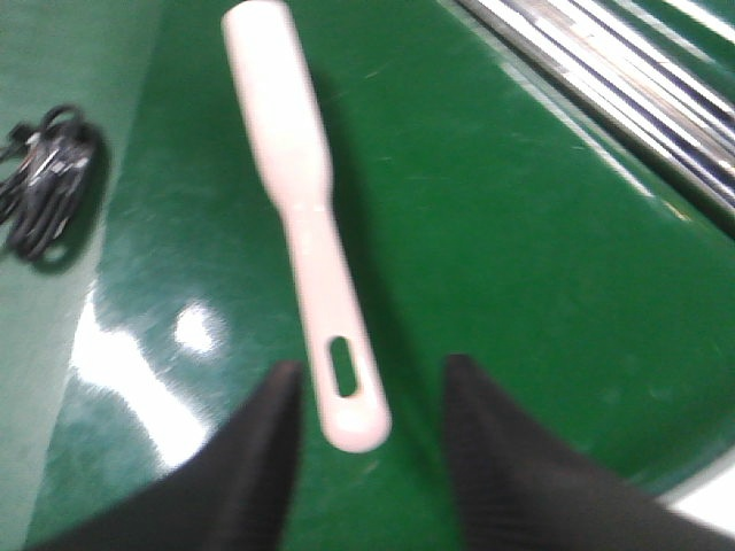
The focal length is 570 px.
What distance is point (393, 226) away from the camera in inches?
13.89

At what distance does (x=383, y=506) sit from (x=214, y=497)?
0.24 metres

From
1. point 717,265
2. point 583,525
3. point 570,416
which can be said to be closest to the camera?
point 583,525

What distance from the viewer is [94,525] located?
0.07 meters

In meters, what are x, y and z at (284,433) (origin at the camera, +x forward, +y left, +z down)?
(0.103, 0.015, 0.032)

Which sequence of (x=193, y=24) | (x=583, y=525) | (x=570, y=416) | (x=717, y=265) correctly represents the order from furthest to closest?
(x=193, y=24) > (x=717, y=265) > (x=570, y=416) > (x=583, y=525)

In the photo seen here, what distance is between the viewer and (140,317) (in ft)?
1.07

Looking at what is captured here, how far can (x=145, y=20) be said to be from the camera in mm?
420

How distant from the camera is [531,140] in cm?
38.0

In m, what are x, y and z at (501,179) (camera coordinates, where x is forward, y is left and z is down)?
(0.367, -0.085, -0.049)

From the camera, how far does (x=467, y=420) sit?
0.320 feet

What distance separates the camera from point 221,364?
316 millimetres

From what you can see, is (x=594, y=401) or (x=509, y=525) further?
(x=594, y=401)

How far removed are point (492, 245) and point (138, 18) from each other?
0.30 metres

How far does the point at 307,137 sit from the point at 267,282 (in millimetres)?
89

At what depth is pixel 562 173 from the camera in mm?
369

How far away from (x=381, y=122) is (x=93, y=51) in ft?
0.70

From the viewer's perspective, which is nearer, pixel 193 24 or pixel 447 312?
pixel 447 312

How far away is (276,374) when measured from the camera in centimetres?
10.7

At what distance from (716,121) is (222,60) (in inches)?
13.48

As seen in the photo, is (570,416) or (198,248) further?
(198,248)

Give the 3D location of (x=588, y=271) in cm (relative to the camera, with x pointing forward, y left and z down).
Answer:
(34.2, -13.1, 0.9)

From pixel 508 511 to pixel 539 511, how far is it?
0.041 feet
